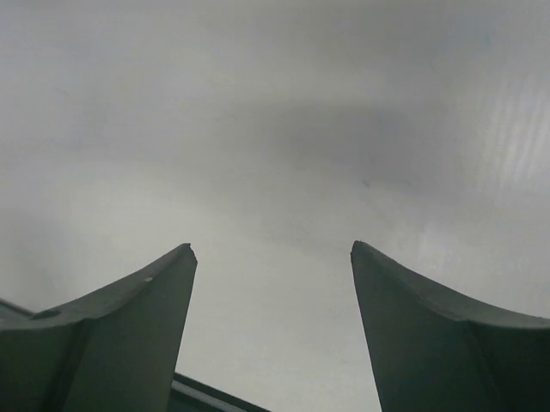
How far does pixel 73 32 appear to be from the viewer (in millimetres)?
281

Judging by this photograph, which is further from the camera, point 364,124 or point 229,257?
point 229,257

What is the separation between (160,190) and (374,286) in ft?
0.734

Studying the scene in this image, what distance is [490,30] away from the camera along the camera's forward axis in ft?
0.545

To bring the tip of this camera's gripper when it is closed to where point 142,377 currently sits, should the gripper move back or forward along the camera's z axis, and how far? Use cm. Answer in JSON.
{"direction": "back", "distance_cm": 5.7}

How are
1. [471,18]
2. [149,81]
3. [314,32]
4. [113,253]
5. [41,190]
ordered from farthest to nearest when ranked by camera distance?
[41,190] → [113,253] → [149,81] → [314,32] → [471,18]

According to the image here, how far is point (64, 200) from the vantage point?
353mm

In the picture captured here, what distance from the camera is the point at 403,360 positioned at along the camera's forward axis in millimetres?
90

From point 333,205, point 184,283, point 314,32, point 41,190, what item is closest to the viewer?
point 184,283

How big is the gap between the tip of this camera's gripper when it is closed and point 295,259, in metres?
0.105

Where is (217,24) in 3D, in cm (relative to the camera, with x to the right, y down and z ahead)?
(-3.9, -12.6, 22.5)

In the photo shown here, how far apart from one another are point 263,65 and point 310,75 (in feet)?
0.111

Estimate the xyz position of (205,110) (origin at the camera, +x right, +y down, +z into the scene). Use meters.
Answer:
(-0.052, -0.074, 0.248)

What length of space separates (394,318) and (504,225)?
0.437 ft

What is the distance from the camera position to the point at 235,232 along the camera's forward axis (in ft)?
0.878

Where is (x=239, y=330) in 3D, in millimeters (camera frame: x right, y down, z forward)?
(-32, 106, 296)

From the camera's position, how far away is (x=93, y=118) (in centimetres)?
30.0

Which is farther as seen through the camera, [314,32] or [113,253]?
[113,253]

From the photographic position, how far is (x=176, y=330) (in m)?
0.122

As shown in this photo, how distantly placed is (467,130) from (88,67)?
29.6 cm

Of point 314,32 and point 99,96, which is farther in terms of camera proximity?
point 99,96

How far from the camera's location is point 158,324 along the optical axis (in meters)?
0.104

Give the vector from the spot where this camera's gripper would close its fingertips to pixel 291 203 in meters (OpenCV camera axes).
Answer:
(0.013, -0.022, 0.090)

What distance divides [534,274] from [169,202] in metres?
0.262

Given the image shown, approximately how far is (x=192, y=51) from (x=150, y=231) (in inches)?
6.32

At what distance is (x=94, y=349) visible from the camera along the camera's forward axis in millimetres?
68

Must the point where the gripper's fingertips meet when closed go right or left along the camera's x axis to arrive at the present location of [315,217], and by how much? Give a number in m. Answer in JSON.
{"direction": "right", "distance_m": 0.029}
